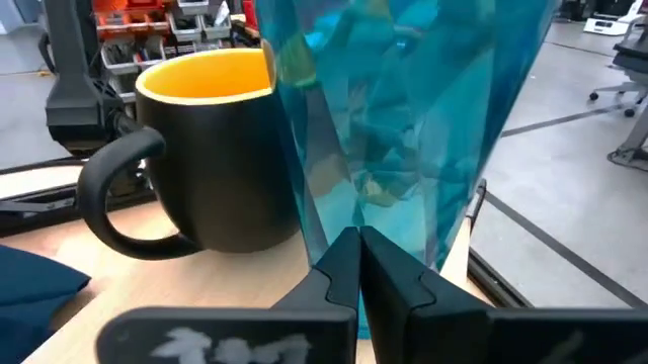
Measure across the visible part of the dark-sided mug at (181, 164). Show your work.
Actual size ≈ 11.3 cm
Edge pixels: (167, 60), (193, 252)
Size in the image = √((193 - 167)² + (252 - 60)²) = 194 px
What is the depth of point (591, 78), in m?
3.19
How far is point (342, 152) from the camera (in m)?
0.10
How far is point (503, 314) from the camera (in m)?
0.03
